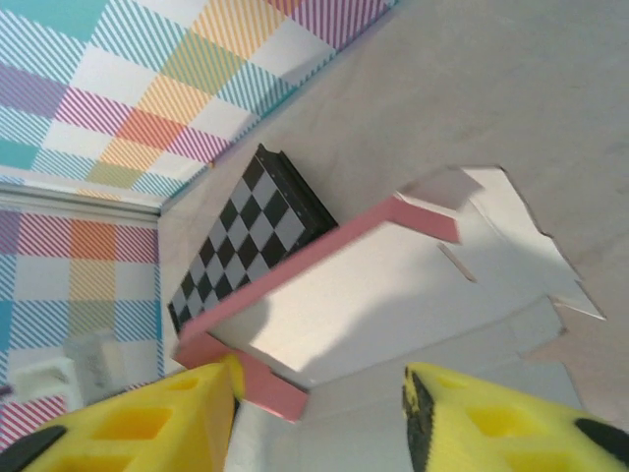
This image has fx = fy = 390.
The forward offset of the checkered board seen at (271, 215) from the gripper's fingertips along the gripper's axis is 40.5 cm.
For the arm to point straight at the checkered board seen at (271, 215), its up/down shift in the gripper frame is 12.9 cm down.
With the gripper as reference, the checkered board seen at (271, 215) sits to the left.
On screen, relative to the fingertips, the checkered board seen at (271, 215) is higher.
